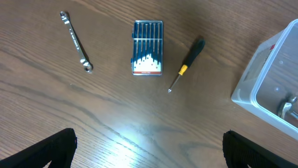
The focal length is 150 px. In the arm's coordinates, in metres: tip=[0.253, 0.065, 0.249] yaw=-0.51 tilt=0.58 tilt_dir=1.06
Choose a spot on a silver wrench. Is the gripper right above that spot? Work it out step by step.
Silver wrench: pixel (76, 42)
Where the gripper would land: (148, 112)
Error right in the image: about -0.180 m
Error up in the image: about 0.166 m
Image right, in the arm's axes = (cos(yaw), sin(yaw)) = (cos(-0.51), sin(-0.51)) = (0.873, -0.488)
Image up, in the arm's axes = (-sin(yaw), cos(yaw)) = (0.488, 0.873)
Move = error right * image right + error up * image up = -0.180 * (0.873, -0.488) + 0.166 * (0.488, 0.873) = (-0.076, 0.233) m
Target = tip + move = (0.253, 0.065) + (-0.076, 0.233) = (0.177, 0.298) m
Length of the move = sqrt((-0.076)^2 + 0.233^2) = 0.245 m
Lined up (within 0.02 m)? 0.245 >= 0.02, so no
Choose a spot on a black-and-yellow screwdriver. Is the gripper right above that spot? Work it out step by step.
Black-and-yellow screwdriver: pixel (187, 63)
Where the gripper would land: (148, 112)
Error right in the image: about 0.090 m
Error up in the image: about 0.117 m
Image right, in the arm's axes = (cos(yaw), sin(yaw)) = (cos(-0.51), sin(-0.51)) = (0.873, -0.488)
Image up, in the arm's axes = (-sin(yaw), cos(yaw)) = (0.488, 0.873)
Move = error right * image right + error up * image up = 0.090 * (0.873, -0.488) + 0.117 * (0.488, 0.873) = (0.136, 0.058) m
Target = tip + move = (0.253, 0.065) + (0.136, 0.058) = (0.389, 0.123) m
Length of the move = sqrt(0.136^2 + 0.058^2) = 0.148 m
Lined up (within 0.02 m)? 0.148 >= 0.02, so no
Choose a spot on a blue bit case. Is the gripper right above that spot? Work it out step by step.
Blue bit case: pixel (148, 47)
Where the gripper would land: (148, 112)
Error right in the image: about -0.003 m
Error up in the image: about 0.153 m
Image right, in the arm's axes = (cos(yaw), sin(yaw)) = (cos(-0.51), sin(-0.51)) = (0.873, -0.488)
Image up, in the arm's axes = (-sin(yaw), cos(yaw)) = (0.488, 0.873)
Move = error right * image right + error up * image up = -0.003 * (0.873, -0.488) + 0.153 * (0.488, 0.873) = (0.072, 0.135) m
Target = tip + move = (0.253, 0.065) + (0.072, 0.135) = (0.325, 0.200) m
Length of the move = sqrt(0.072^2 + 0.135^2) = 0.153 m
Lined up (within 0.02 m)? 0.153 >= 0.02, so no
